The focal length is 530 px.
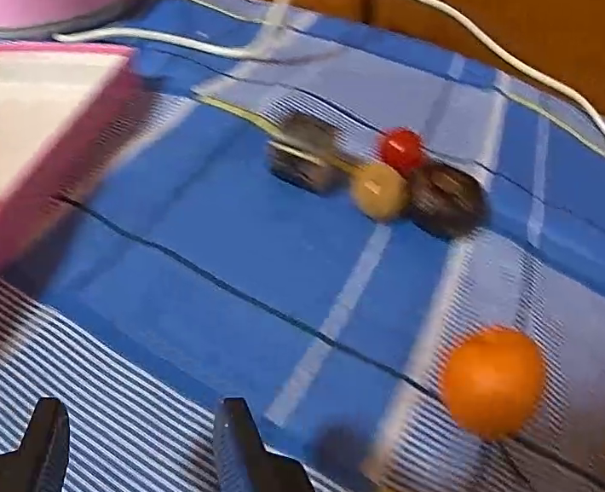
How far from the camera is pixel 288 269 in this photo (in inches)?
8.86

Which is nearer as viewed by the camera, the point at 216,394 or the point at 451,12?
the point at 216,394

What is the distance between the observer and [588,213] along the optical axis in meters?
0.29

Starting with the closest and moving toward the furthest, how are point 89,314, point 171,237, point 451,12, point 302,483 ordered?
point 302,483, point 89,314, point 171,237, point 451,12

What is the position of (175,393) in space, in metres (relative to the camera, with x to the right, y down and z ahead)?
(-0.043, 0.051, 0.173)

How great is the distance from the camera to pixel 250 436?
101 millimetres

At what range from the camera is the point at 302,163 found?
246 millimetres

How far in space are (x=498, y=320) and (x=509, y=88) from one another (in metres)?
0.23

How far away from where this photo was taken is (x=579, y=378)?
0.21 m

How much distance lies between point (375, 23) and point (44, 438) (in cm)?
47.4

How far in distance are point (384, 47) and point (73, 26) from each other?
0.25 meters

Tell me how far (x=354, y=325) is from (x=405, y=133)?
120 millimetres

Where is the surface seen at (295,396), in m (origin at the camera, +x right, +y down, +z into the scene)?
(-0.001, 0.053, 0.183)

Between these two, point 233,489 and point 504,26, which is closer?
point 233,489

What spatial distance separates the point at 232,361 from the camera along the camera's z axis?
188mm

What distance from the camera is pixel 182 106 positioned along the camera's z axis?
29.6 centimetres

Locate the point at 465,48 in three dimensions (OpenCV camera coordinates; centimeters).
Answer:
(15.6, -17.2, 43.5)

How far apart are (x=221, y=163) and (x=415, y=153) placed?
4.05 inches

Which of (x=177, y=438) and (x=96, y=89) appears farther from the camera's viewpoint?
(x=96, y=89)

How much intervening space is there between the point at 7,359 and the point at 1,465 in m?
0.10

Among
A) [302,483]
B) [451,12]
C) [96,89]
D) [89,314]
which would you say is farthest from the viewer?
[451,12]

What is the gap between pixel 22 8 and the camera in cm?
34.3

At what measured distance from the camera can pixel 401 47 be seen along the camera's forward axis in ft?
1.35
